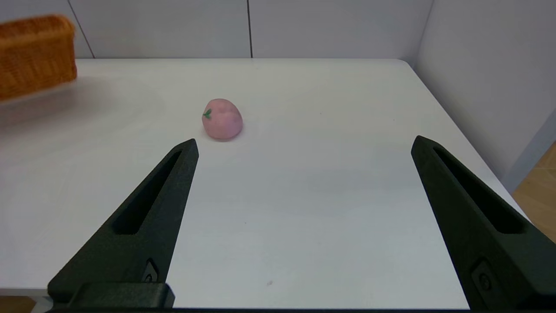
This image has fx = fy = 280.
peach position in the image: (221, 118)
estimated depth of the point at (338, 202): 32.8cm
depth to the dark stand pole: not visible
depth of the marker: not in frame
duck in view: no
